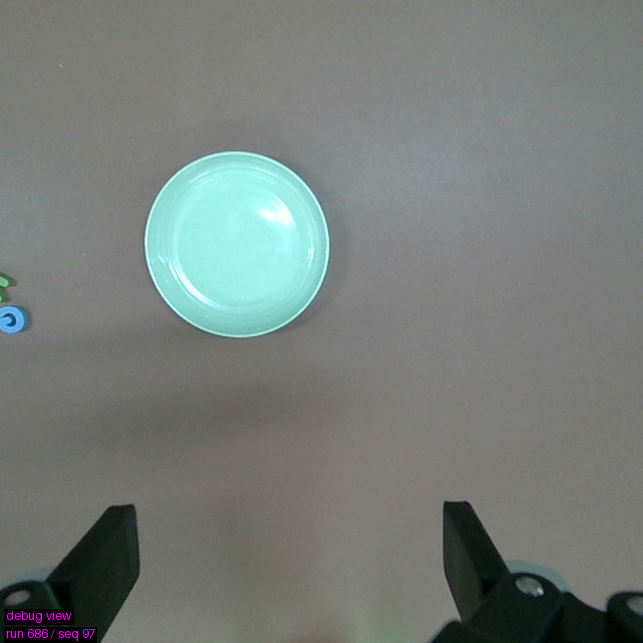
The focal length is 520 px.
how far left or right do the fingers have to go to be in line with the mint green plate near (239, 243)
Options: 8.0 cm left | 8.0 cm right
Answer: 8.0 cm left
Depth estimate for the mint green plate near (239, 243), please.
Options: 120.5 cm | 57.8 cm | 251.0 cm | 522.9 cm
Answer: 57.8 cm
